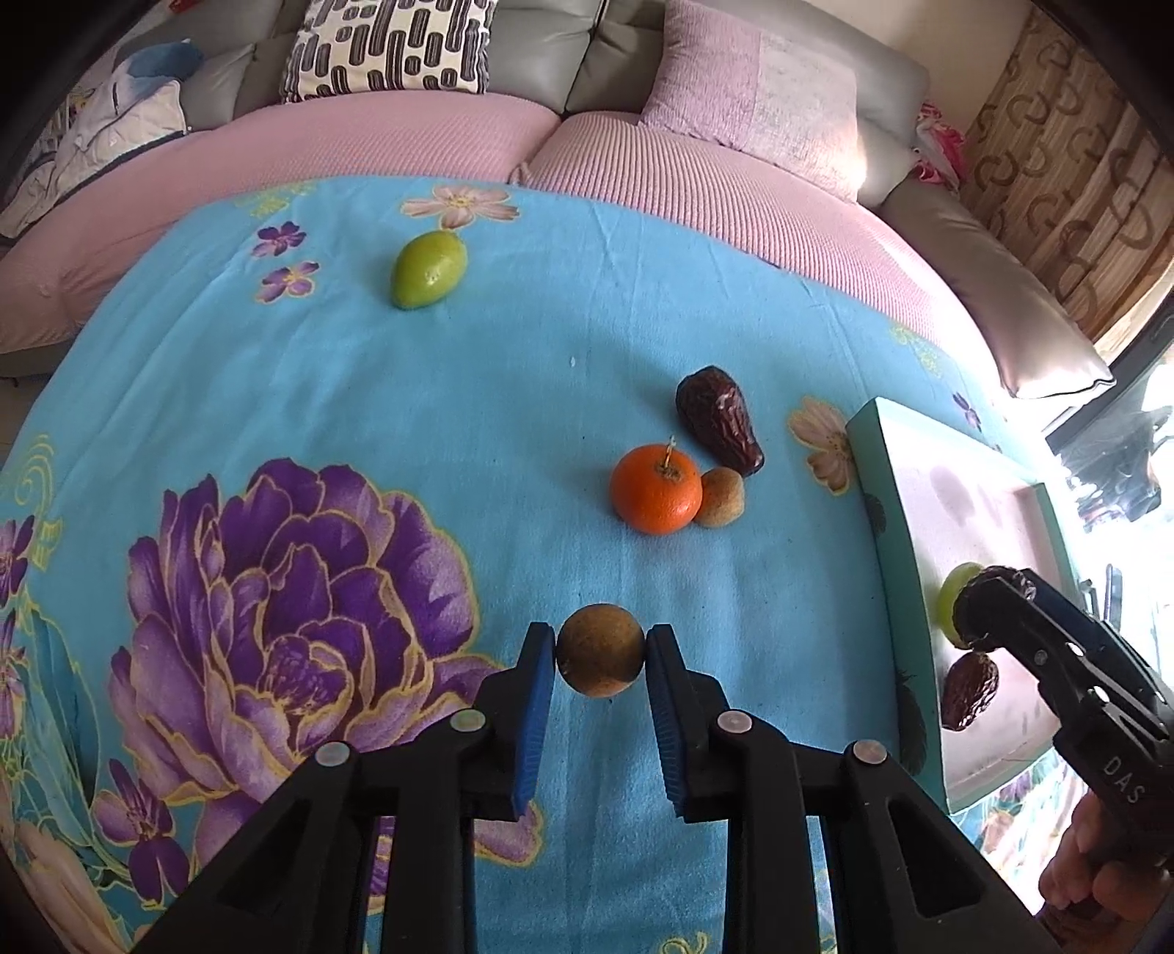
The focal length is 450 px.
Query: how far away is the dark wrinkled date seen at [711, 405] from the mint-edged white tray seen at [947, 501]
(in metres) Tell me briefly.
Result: Roughly 0.205 meters.
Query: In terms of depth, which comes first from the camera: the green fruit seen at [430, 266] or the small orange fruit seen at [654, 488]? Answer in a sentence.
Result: The small orange fruit is nearer.
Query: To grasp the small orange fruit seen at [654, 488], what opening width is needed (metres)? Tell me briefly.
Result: 0.036 meters or so.
